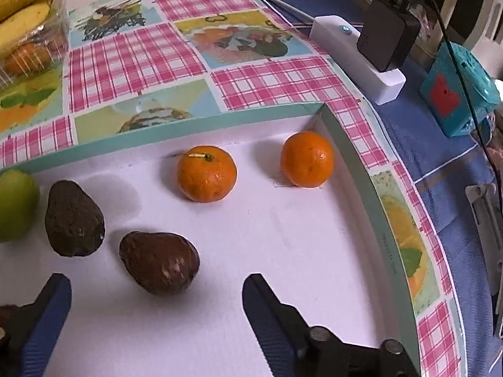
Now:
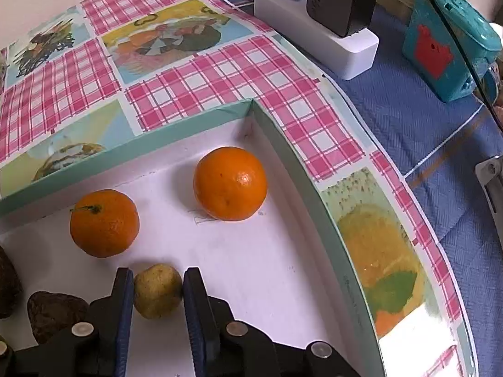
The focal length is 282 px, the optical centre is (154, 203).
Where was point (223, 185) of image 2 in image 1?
[309, 156]
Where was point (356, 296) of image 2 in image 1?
[391, 248]
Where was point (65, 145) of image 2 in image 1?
[154, 107]
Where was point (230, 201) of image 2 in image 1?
[312, 169]
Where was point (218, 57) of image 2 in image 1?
[286, 65]
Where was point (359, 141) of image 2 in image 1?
[385, 151]
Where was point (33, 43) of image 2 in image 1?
[99, 14]
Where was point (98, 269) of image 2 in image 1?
[189, 214]
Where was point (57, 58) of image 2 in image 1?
[128, 32]
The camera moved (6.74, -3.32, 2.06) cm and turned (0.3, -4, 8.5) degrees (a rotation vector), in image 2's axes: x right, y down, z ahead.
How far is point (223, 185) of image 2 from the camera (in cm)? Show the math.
In image 1: (309, 156)
Lens distortion: too large to triangulate
Estimated depth ≈ 12.1 cm
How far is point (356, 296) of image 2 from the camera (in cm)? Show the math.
In image 1: (391, 248)
Lens distortion: too large to triangulate
Estimated depth ≈ 9.2 cm
